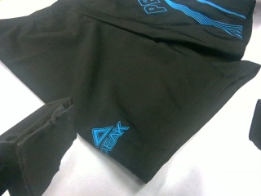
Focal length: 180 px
3D distance between the shorts seen at [136, 91] and the surface at [216, 74]: 102 mm
relative depth the surface at [63, 23] wrt the surface at [40, 135]: 227 mm
lens-to-shorts seen at [136, 91] distance: 197 mm
sensor-to-surface at [9, 87] distance: 210 mm
